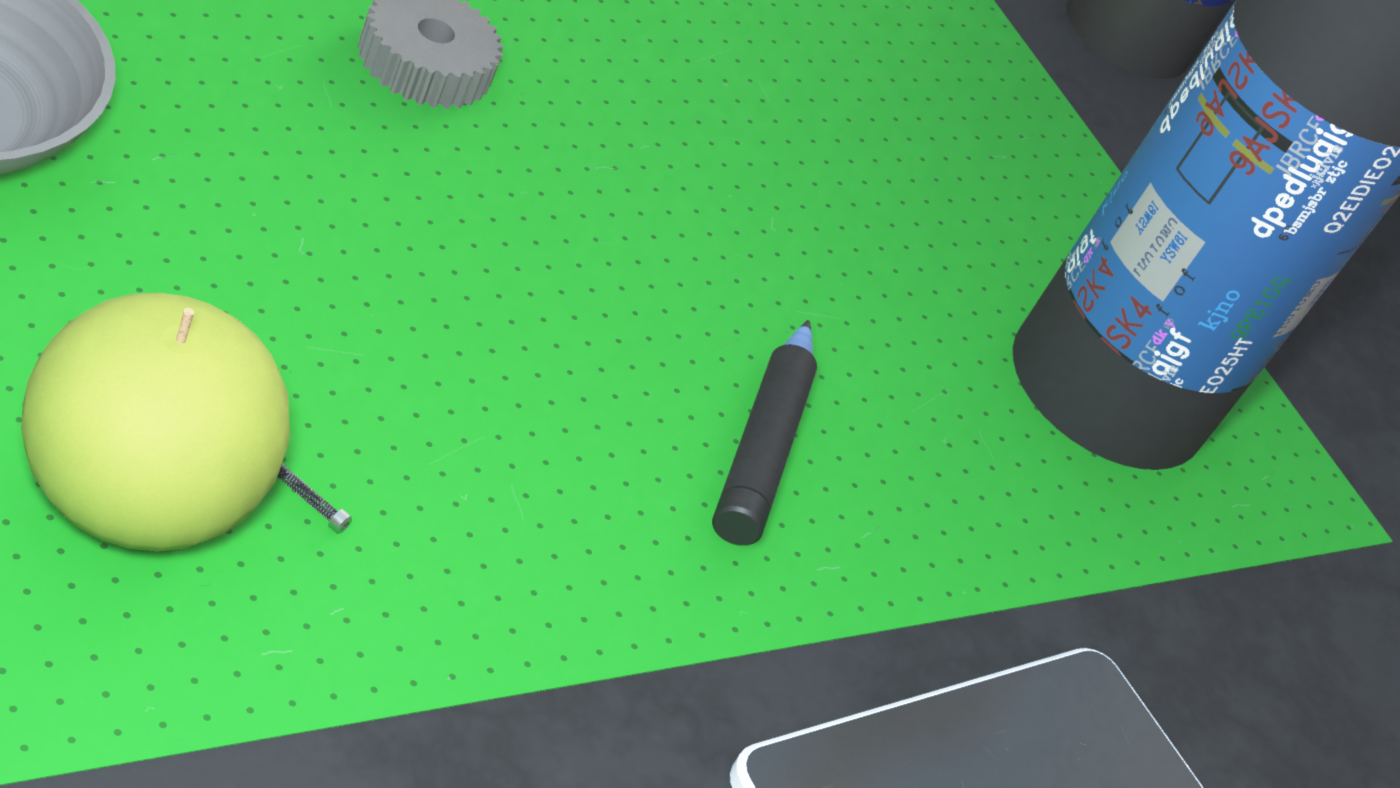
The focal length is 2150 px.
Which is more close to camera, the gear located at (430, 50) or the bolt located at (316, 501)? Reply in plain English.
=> The bolt sits closer.
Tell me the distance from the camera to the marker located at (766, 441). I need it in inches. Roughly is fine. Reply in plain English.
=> Looks like 26 inches.
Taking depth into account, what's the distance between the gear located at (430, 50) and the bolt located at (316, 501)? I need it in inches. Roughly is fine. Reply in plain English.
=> Estimated: 8 inches.
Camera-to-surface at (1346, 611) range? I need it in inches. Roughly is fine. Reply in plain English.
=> I'd say 28 inches.
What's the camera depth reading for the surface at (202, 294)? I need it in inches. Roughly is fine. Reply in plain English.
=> The camera is 25 inches from the surface at (202, 294).
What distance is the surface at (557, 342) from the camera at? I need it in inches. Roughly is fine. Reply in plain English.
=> Its depth is about 26 inches.
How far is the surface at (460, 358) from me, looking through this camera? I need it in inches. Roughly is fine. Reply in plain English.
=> I'd estimate 26 inches.
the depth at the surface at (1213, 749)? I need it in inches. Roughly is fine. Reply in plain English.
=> I'd say 26 inches.
